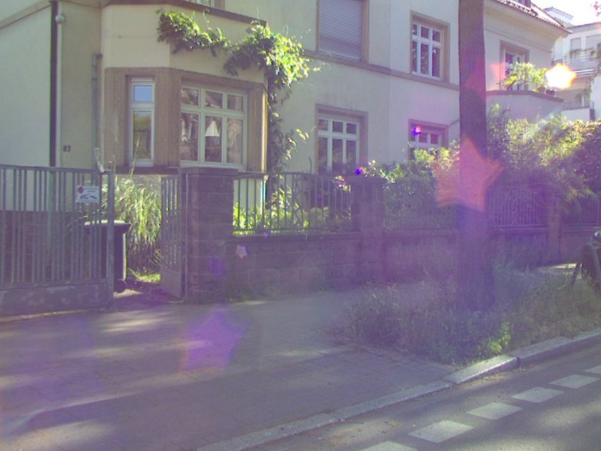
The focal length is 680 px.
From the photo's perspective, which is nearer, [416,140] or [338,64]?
[338,64]

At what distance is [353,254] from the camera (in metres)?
11.3

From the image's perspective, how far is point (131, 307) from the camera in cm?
852

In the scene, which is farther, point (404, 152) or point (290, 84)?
point (404, 152)

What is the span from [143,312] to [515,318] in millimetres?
4344

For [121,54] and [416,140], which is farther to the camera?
[416,140]

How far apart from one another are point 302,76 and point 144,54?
204 inches

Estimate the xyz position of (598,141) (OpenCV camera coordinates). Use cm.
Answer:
(1065, -291, 2457)

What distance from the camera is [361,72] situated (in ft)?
62.1

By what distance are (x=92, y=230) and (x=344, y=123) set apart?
9.94 m

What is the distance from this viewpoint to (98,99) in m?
13.5

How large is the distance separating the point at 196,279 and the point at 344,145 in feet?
33.8

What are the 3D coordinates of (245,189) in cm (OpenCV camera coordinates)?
(-120, -74, 1466)

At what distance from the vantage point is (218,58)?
14009 millimetres

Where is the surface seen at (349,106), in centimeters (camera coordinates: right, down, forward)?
(131, -312, 1864)

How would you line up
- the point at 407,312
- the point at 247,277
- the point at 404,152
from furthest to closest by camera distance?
the point at 404,152 > the point at 247,277 > the point at 407,312

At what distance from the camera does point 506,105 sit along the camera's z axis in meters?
23.0

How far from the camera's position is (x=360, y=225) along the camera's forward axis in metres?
11.5

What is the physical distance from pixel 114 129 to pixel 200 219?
13.5 ft

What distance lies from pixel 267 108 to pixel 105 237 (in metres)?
6.57

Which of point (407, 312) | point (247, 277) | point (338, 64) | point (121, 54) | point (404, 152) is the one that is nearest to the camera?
point (407, 312)

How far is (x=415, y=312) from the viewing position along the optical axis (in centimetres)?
749

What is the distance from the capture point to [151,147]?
43.7 ft
